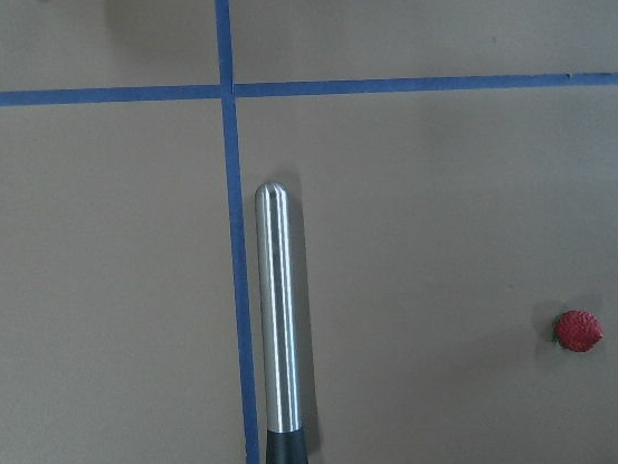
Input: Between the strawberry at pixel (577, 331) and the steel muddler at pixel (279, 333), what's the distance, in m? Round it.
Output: Taking depth into account, the strawberry at pixel (577, 331) and the steel muddler at pixel (279, 333) are 0.22 m apart.
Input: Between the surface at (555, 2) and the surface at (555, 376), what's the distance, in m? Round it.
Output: Taking depth into account, the surface at (555, 2) and the surface at (555, 376) are 0.29 m apart.
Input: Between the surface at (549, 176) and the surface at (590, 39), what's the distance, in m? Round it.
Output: Taking depth into account, the surface at (549, 176) and the surface at (590, 39) are 0.11 m apart.
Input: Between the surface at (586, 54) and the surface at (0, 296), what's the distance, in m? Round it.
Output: Taking depth into account, the surface at (586, 54) and the surface at (0, 296) are 0.47 m apart.
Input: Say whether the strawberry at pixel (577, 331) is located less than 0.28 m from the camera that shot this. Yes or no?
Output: No
